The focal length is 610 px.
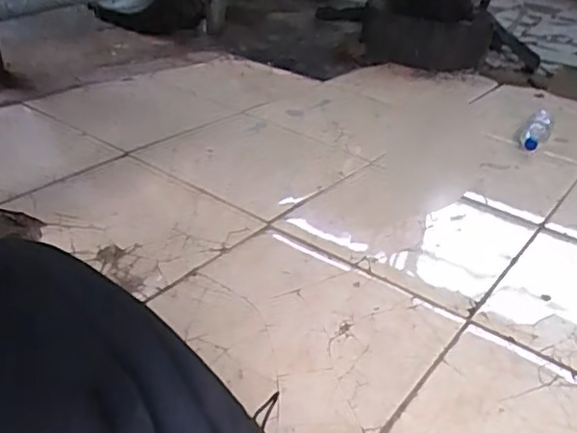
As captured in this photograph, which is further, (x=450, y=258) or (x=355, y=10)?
(x=355, y=10)

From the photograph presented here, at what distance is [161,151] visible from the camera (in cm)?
133.4

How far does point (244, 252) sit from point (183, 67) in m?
0.629

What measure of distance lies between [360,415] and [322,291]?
0.818 feet

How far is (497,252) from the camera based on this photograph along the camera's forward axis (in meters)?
1.132

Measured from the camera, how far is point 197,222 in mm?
1254

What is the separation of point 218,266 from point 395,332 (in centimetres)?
30.6

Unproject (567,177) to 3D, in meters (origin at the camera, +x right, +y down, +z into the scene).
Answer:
(0.643, -0.090, 1.422)

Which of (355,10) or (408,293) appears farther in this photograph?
(355,10)

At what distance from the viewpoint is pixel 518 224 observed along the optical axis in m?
1.254

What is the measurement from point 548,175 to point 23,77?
1.310m

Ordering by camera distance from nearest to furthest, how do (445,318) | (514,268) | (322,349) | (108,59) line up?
(322,349) < (445,318) < (514,268) < (108,59)

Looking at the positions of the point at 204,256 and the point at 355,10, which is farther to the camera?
the point at 355,10

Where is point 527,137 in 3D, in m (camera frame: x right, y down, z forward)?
(0.592, -0.197, 1.528)

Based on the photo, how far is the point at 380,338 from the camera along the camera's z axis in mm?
912

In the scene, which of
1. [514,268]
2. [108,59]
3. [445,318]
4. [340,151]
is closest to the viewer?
[445,318]

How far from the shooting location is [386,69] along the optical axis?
1.922 metres

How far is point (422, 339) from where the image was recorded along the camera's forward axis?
92.2 centimetres

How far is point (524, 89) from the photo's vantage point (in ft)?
6.224

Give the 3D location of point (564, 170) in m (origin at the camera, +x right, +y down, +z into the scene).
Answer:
(0.649, -0.107, 1.450)

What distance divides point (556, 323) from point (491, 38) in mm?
1435

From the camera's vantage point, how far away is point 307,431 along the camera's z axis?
758mm

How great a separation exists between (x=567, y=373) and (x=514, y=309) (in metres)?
0.141
